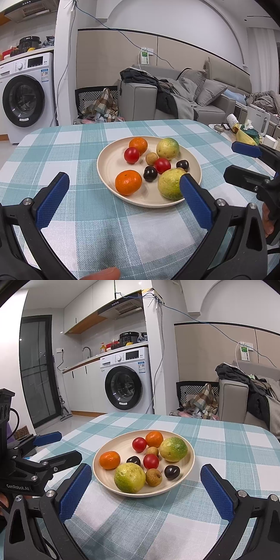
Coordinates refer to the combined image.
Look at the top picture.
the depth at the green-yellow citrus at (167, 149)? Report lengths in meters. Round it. 0.26
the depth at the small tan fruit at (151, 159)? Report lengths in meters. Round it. 0.25
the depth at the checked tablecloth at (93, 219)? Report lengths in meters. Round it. 0.15
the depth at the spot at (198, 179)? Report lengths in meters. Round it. 0.21
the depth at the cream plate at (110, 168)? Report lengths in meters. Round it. 0.25
